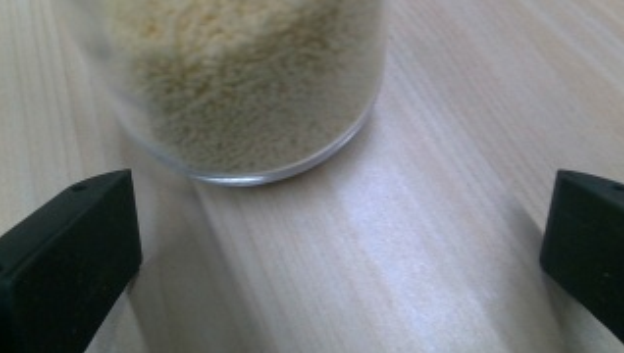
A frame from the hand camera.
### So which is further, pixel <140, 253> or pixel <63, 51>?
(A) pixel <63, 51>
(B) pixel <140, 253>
(A) pixel <63, 51>

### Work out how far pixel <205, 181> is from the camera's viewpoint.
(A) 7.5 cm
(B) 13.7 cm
(A) 7.5 cm

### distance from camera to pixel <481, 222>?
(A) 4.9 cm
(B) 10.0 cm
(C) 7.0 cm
(C) 7.0 cm

